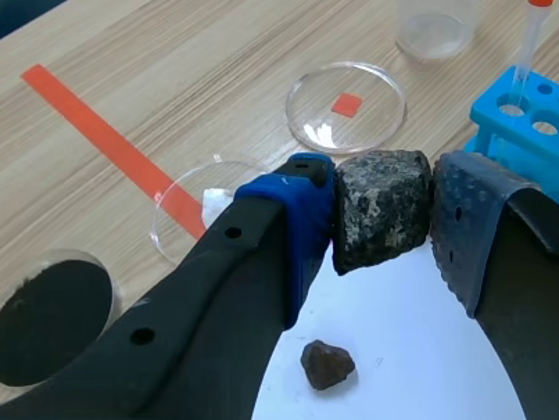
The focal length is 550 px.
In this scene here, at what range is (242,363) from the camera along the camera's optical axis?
101 mm

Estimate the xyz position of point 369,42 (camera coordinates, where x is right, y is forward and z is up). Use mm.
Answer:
(77, 454, 144)

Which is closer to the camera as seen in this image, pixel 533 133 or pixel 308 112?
pixel 533 133

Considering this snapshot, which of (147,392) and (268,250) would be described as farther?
(268,250)

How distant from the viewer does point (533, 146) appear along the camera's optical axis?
28.8 centimetres

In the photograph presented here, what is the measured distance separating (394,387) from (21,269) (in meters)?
0.25

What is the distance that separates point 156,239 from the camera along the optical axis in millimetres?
378

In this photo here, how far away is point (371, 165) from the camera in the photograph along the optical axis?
14.1 cm

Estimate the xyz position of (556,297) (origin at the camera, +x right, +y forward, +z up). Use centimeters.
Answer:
(4.9, 9.2, -1.5)

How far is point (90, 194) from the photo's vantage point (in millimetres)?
408

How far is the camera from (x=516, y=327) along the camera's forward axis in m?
0.11

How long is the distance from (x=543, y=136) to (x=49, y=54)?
1.390ft

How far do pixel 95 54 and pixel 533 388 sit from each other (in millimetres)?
477

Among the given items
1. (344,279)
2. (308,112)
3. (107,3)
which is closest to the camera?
(344,279)

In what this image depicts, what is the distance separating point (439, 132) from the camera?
0.39 m

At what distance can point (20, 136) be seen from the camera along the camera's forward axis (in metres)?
0.45

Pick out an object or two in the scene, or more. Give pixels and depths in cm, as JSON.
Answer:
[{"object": "mineral", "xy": [376, 200], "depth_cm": 13.6}, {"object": "empty petri dish", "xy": [308, 107], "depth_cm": 42.4}]

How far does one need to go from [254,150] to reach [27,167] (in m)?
0.17
